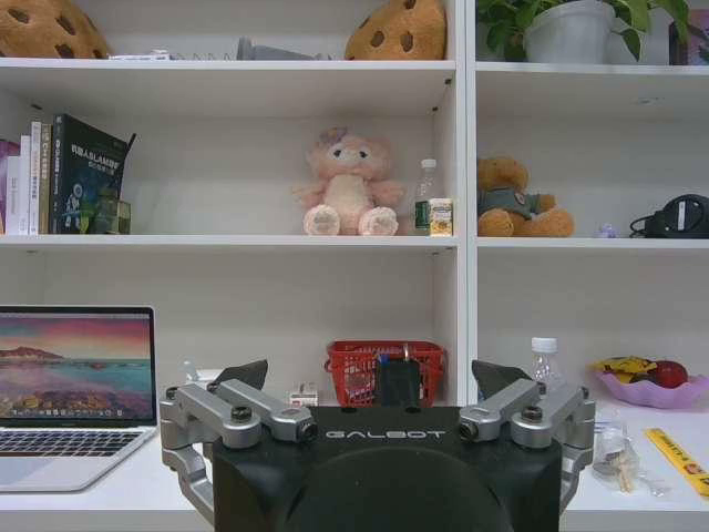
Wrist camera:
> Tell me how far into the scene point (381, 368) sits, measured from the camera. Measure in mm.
790 millimetres.
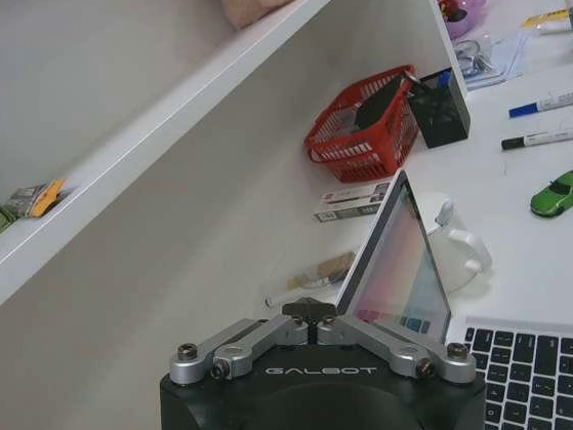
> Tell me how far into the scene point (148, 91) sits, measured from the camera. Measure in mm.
567 millimetres.
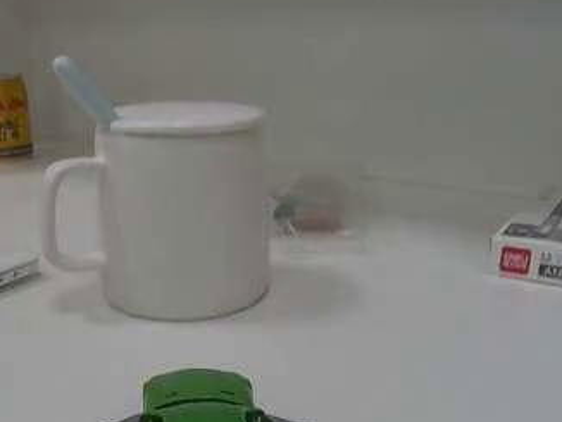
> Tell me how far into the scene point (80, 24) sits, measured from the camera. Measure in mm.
788 millimetres.
